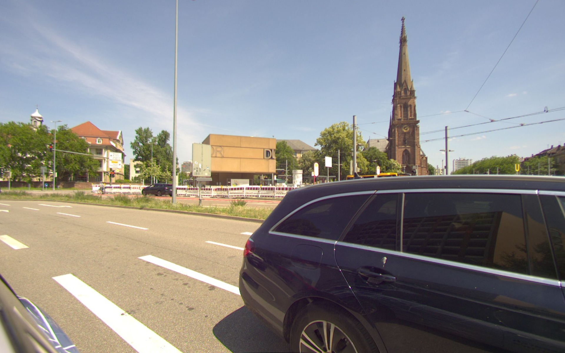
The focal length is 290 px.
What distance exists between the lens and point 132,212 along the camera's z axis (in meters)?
14.6

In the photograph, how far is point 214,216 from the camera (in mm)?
11693

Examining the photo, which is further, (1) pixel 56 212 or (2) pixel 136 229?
(1) pixel 56 212

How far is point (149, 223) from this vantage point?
10509 millimetres

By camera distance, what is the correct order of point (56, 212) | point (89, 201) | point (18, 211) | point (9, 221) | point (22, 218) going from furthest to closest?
point (89, 201), point (18, 211), point (56, 212), point (22, 218), point (9, 221)

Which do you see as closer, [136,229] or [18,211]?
[136,229]

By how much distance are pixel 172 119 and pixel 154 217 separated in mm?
6133

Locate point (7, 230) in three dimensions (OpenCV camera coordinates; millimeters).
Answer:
(-8841, 1753, 9576)

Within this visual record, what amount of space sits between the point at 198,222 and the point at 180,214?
291cm

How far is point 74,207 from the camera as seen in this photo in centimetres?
1830

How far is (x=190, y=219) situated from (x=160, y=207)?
4.62 meters

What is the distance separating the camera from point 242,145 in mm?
39113

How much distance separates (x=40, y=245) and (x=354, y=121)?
22.9m

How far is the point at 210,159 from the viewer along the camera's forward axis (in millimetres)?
15299

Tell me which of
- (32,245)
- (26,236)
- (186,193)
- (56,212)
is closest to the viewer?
(32,245)

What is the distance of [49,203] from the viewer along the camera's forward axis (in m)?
22.3

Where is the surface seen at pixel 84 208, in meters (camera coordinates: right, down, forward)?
(-11.80, 1.93, 17.93)

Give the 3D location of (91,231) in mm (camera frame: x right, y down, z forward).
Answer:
(-5739, 1688, 9056)

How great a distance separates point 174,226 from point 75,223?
163 inches

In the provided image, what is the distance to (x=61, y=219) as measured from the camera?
12409 millimetres

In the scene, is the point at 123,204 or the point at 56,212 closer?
the point at 56,212

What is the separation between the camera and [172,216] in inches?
508

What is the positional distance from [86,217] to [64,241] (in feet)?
20.3
